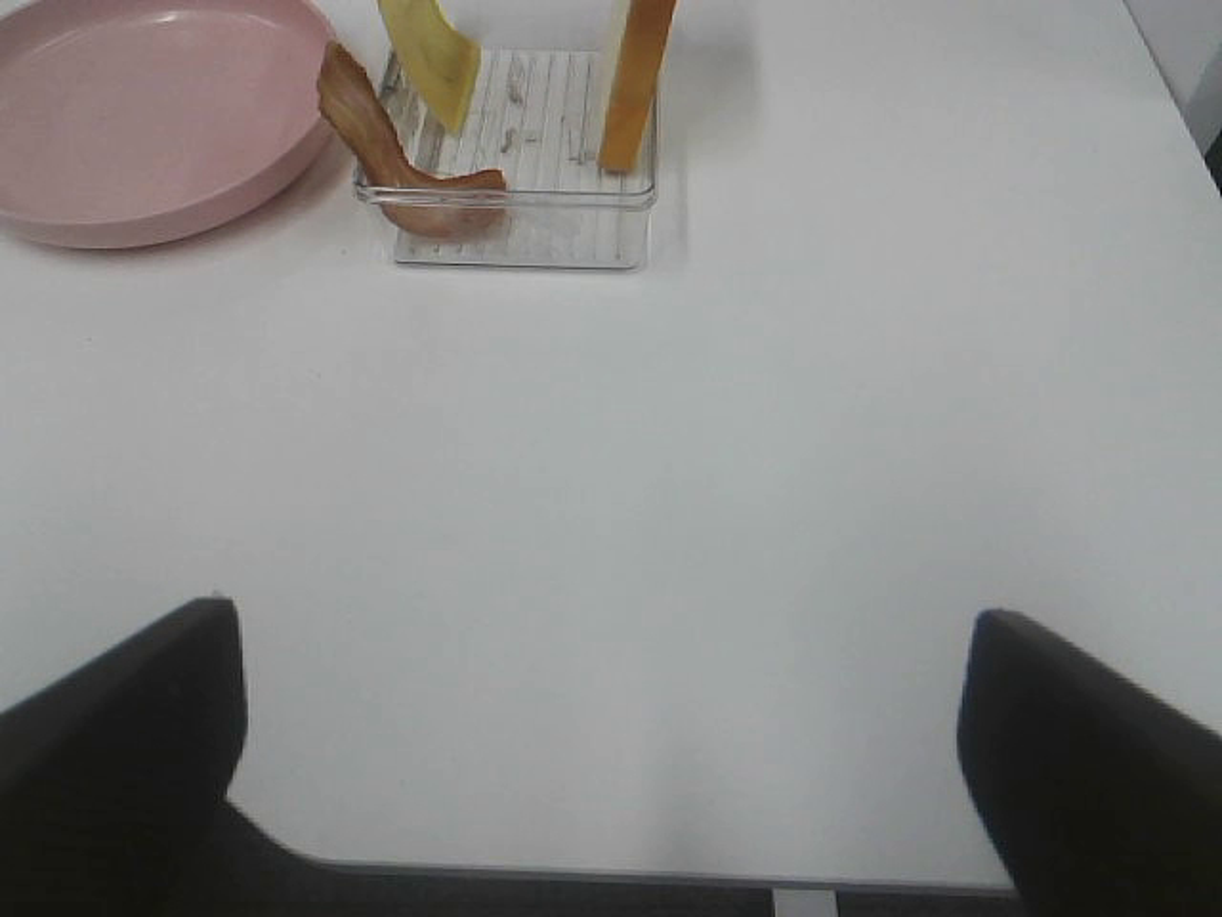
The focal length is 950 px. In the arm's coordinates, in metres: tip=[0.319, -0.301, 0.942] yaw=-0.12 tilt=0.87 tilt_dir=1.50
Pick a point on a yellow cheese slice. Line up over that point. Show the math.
Yellow cheese slice: pixel (440, 58)
Going straight down, the gripper lands at: (632, 844)
Offset right in the image ≈ -0.094 m
Offset up in the image ≈ 0.377 m
Image right, in the arm's axes = (cos(yaw), sin(yaw)) = (cos(-0.12), sin(-0.12)) = (0.993, -0.120)
Image up, in the arm's axes = (-sin(yaw), cos(yaw)) = (0.120, 0.993)
Move = offset right × image right + offset up × image up = -0.094 × (0.993, -0.120) + 0.377 × (0.120, 0.993) = (-0.048, 0.386) m
Target = tip + move = (0.319, -0.301) + (-0.048, 0.386) = (0.271, 0.085) m
Length of the move = √((-0.048)² + 0.386²) = 0.389 m
Already lined up (within 0.02 m)? 0.389 ≥ 0.02, so no
